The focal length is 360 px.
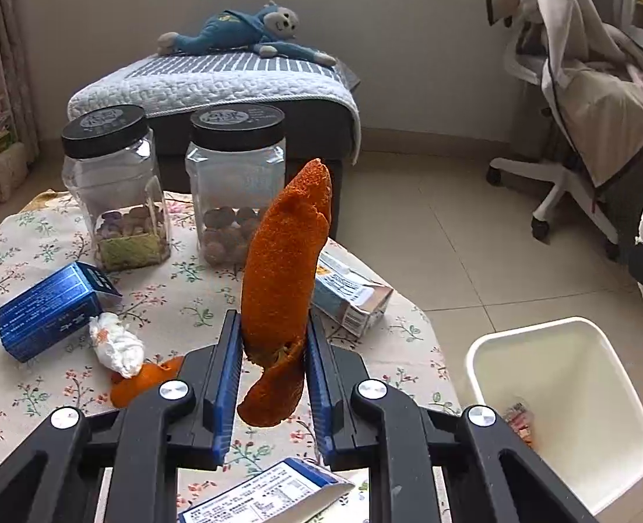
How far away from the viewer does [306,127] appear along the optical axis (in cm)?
58.5

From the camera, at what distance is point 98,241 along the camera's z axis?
333mm

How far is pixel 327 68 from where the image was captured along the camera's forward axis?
690 mm

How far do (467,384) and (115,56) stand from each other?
4.288 feet

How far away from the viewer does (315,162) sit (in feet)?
0.380

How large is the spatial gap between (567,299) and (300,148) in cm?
76.4

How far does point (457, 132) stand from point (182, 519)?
142.7 centimetres

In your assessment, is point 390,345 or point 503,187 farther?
point 503,187

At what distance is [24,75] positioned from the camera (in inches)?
33.43

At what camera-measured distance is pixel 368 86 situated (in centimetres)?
113.1

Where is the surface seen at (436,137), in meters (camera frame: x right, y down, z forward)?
(0.453, -0.461, 1.272)

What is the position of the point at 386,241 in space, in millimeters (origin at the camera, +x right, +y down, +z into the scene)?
(163, -48, 885)

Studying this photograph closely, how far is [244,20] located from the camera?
739mm

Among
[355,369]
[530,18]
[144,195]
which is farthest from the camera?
[530,18]

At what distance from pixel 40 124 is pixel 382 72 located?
4.331 feet

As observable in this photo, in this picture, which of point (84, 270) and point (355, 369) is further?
point (84, 270)

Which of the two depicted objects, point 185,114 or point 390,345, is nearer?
point 390,345

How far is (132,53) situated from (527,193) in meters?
1.486

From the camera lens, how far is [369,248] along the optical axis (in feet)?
2.812

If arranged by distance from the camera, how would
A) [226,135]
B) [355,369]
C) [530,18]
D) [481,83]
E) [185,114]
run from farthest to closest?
[481,83] > [530,18] > [185,114] > [226,135] > [355,369]

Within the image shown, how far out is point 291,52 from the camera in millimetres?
709

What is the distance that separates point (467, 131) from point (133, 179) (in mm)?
1308

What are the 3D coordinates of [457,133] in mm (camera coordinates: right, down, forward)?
(549, -483, 1281)
